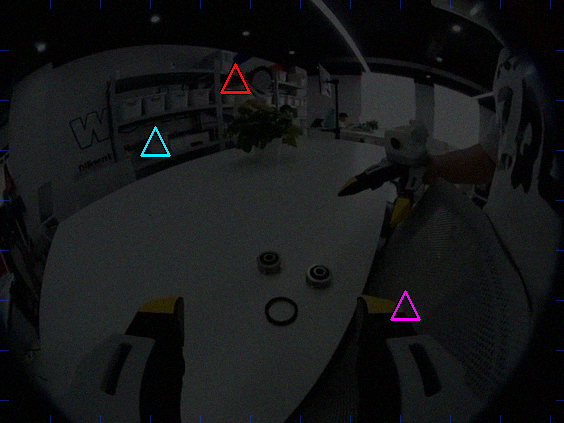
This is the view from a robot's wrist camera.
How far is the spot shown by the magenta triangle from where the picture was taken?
Approximately 19.1 cm.
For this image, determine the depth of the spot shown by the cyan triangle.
Somewhere near 185.2 cm.
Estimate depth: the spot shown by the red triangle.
The spot shown by the red triangle sits about 247.3 cm away.
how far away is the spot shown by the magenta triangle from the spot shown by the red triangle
I'd say 344.2 cm.
